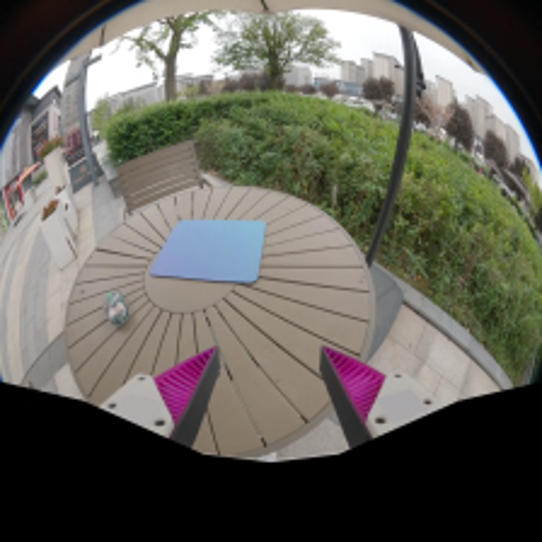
Question: Say how far the point at (95, 269) is from the point at (248, 332). Measure in cm. Roughly is fine.
Answer: 49 cm

Question: Find the depth of the point at (293, 243). Measure in cm. Roughly is fine.
Answer: 52 cm

Question: How far off is the wooden slatted bench at (160, 170) from whoever took this picture, in cm? Roughly is fine.
Answer: 97 cm

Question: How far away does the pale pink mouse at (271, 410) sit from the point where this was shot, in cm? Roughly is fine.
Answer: not in frame

